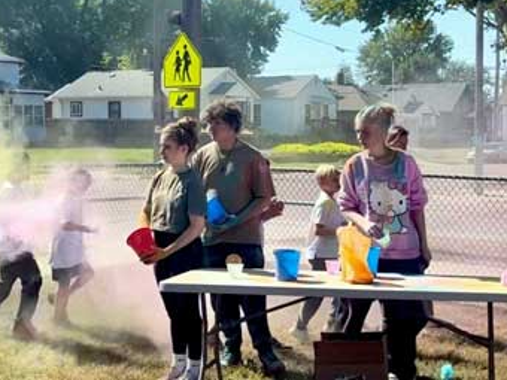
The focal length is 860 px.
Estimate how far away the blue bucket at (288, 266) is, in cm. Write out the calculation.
Endpoints: (286, 247), (286, 281)
Actual size ≈ 18.3 cm
Apparent size = 281 - 247 = 34 px
Distance = focal length × actual size / apparent size = 860 × 18.3 / 34 = 462.9 cm
